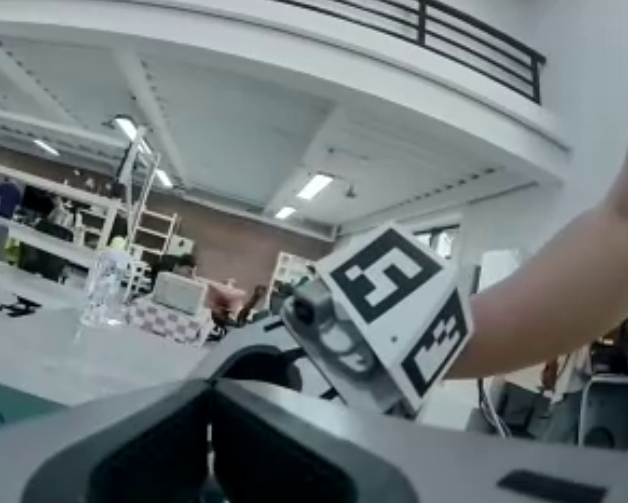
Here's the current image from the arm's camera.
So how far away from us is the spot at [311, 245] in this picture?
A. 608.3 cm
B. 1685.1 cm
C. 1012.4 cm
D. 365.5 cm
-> A.
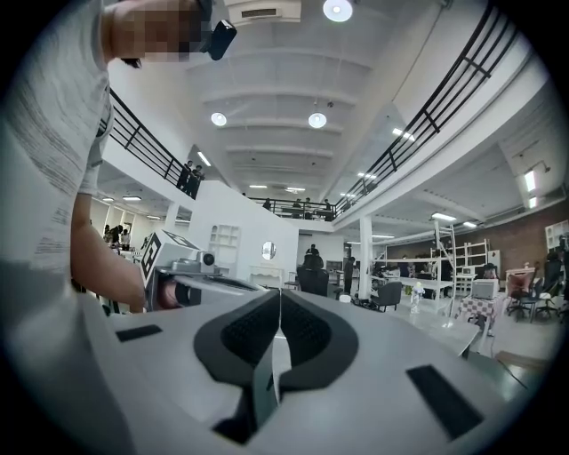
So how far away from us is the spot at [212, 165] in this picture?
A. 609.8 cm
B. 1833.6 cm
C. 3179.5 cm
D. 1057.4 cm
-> A.
